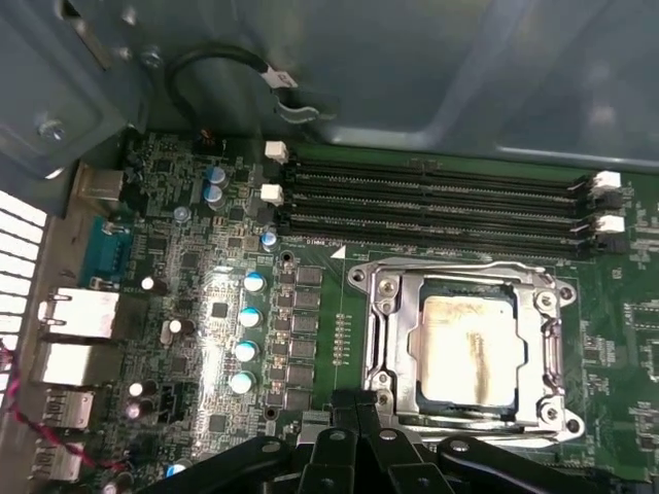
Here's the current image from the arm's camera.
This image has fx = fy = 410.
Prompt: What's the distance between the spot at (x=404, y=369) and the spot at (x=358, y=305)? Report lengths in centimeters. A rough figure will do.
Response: 3 centimeters

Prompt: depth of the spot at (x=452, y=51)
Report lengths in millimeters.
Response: 135 millimeters.

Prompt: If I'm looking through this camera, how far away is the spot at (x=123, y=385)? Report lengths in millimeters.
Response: I'd estimate 166 millimeters.

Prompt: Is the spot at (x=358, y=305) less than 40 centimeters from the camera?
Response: yes

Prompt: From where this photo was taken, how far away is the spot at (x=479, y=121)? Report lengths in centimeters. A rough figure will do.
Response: It's about 17 centimeters away.

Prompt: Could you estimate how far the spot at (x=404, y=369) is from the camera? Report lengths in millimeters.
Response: It's 167 millimeters away.

